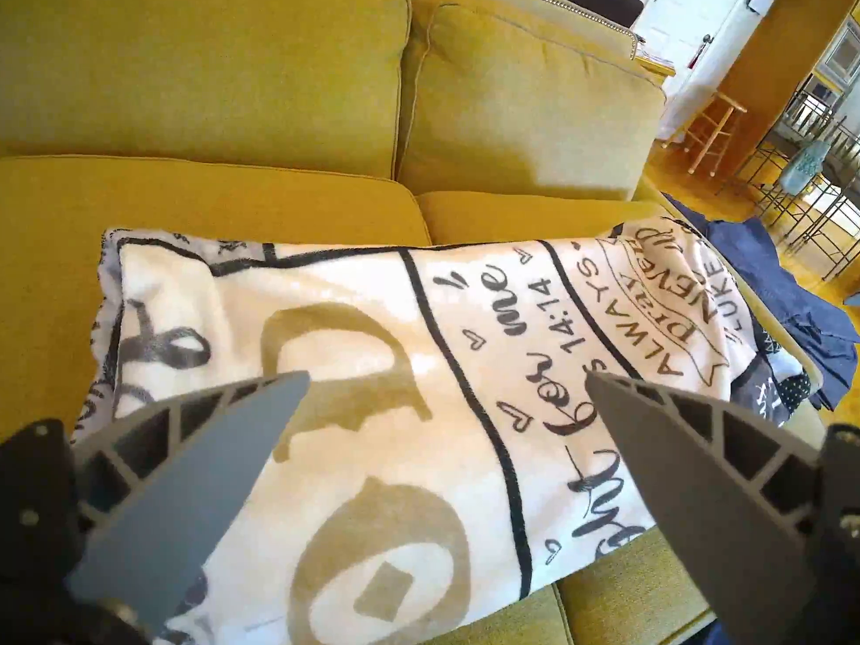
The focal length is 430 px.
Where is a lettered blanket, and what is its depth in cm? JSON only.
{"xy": [445, 473], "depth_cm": 28.7}
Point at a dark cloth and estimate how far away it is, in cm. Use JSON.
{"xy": [824, 331], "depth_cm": 219.3}
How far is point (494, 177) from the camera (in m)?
0.801
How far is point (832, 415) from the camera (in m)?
1.754
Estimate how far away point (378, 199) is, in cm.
60.5
